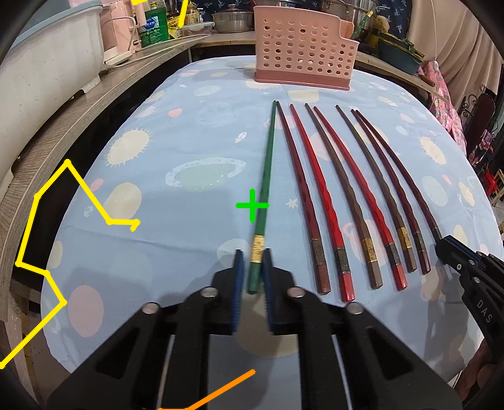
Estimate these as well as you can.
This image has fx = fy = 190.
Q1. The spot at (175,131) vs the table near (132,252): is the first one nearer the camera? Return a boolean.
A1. False

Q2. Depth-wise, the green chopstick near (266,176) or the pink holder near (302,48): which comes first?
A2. green chopstick

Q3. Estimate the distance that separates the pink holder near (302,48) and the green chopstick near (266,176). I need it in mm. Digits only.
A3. 252

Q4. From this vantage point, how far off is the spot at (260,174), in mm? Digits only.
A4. 169

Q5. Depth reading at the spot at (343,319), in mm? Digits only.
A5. 62

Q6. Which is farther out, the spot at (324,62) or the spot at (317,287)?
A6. spot at (324,62)

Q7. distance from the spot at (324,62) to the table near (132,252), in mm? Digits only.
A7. 378

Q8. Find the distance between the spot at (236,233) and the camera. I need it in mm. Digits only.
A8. 138

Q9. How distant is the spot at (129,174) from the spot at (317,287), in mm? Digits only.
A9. 201

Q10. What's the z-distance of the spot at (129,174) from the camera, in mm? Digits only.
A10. 173

